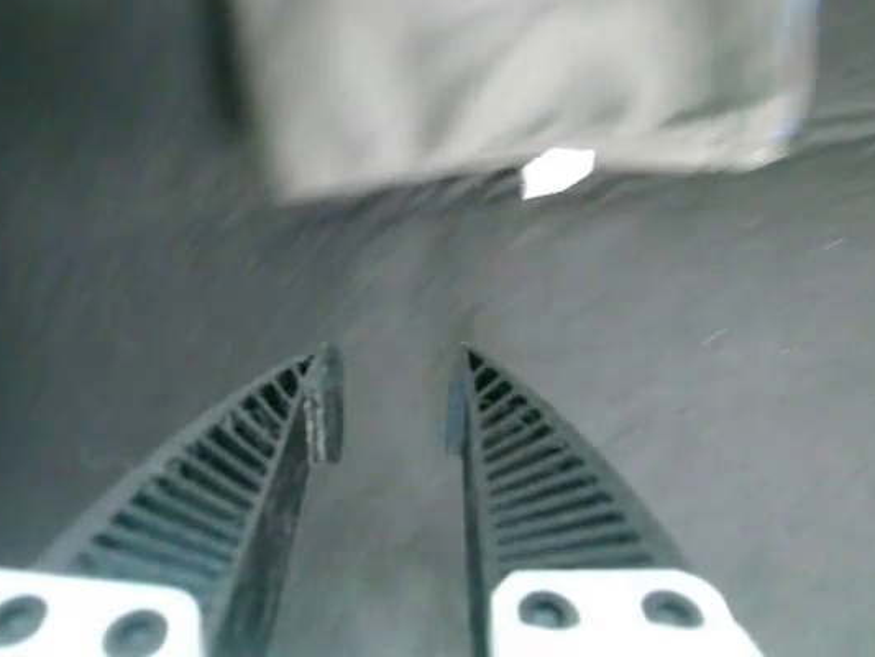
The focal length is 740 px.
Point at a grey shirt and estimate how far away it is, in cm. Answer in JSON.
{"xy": [519, 17], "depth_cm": 23.4}
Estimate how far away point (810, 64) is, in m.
0.264
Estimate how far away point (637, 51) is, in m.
0.240
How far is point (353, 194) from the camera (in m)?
0.268
